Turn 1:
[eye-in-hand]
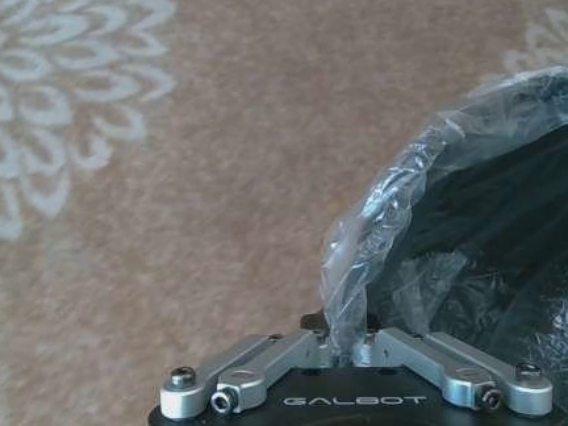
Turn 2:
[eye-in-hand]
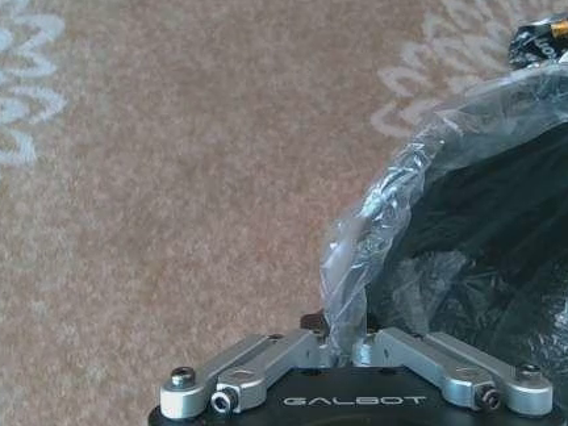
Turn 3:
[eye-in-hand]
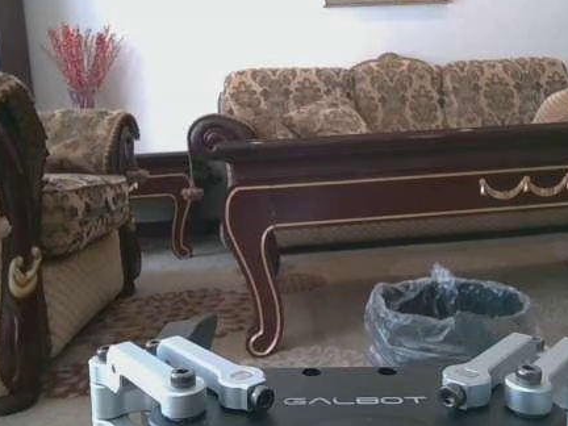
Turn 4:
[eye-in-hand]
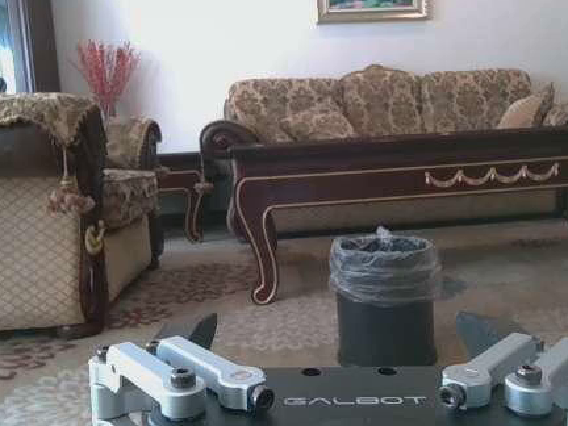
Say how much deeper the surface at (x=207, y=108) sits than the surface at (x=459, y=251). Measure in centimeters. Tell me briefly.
144.1 cm more distance.
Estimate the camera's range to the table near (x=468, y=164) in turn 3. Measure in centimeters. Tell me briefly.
The depth is 119.8 cm.
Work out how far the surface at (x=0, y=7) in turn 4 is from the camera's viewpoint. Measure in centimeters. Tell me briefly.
The camera is 314.7 cm from the surface at (x=0, y=7) in turn 4.
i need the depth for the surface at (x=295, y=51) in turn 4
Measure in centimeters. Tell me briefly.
The camera is 359.0 cm from the surface at (x=295, y=51) in turn 4.
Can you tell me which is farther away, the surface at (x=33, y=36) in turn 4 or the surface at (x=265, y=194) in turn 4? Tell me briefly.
I'd go with the surface at (x=33, y=36) in turn 4.
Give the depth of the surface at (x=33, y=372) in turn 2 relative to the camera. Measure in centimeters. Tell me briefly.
Its depth is about 40.4 cm.
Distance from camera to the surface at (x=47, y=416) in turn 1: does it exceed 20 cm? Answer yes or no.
Yes
